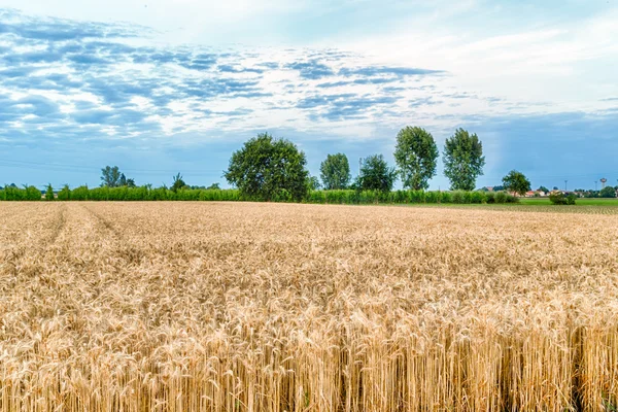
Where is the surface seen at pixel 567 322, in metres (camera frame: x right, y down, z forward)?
(3.28, 1.49, 6.37)

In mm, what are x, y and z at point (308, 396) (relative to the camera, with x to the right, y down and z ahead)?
(-5, 1884, 4965)

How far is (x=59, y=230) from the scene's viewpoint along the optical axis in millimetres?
24938

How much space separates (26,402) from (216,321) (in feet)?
8.89

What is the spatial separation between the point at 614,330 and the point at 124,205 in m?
67.4

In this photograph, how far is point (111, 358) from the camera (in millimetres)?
4668

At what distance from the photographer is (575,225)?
95.6 feet

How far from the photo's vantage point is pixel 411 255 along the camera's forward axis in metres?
14.6

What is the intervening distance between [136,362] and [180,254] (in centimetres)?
1016

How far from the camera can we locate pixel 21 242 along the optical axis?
18.0 metres

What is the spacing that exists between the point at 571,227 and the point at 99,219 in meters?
29.2

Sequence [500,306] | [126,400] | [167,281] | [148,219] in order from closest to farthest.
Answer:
[126,400], [500,306], [167,281], [148,219]

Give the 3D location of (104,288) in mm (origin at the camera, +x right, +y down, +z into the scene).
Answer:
(-3754, 1522, 9195)

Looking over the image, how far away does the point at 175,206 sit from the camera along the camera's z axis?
63.2 m

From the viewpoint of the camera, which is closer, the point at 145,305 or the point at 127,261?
the point at 145,305

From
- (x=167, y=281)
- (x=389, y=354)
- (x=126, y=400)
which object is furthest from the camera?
(x=167, y=281)

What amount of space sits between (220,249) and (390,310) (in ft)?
34.6

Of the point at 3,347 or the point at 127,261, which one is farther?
the point at 127,261

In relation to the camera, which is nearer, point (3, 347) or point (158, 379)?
point (158, 379)

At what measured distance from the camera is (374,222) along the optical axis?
2978cm

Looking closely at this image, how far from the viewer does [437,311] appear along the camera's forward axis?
22.9 ft

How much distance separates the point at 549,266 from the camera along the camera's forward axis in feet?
44.9

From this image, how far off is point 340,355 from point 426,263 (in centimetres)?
787
